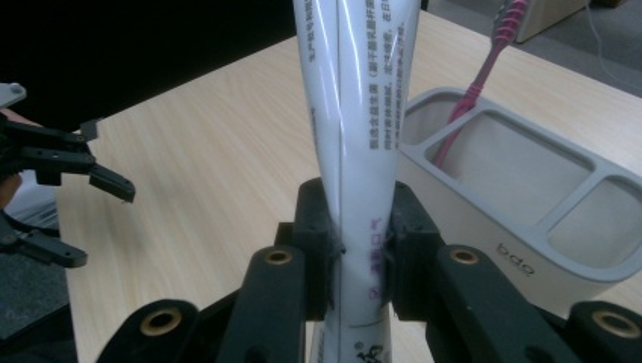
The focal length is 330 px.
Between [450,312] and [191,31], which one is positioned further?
[191,31]

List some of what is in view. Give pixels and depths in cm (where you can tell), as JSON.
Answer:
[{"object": "white toothpaste tube", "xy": [356, 114], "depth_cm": 7.7}, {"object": "grey holder", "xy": [530, 220]}, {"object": "pink toothbrush", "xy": [509, 21], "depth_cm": 17.4}]

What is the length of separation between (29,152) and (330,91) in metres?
0.30

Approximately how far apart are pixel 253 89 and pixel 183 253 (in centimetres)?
25.1

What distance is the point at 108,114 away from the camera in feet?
1.66

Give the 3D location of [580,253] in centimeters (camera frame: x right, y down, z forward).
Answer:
(16.9, 4.7, 21.2)

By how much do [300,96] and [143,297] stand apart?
29.5 cm

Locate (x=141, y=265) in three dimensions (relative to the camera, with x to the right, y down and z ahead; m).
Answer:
(-0.165, 0.078, 0.302)

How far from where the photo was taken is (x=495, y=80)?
417 mm

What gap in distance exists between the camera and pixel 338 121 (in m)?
0.08

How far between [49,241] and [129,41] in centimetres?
35.0

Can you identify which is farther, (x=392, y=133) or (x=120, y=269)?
(x=120, y=269)

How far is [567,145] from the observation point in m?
0.19

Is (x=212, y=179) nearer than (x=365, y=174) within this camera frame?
No

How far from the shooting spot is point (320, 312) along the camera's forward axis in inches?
3.08

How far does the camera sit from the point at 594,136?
1.119 ft

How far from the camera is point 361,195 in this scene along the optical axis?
0.268 ft

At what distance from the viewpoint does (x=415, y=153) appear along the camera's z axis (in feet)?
0.66
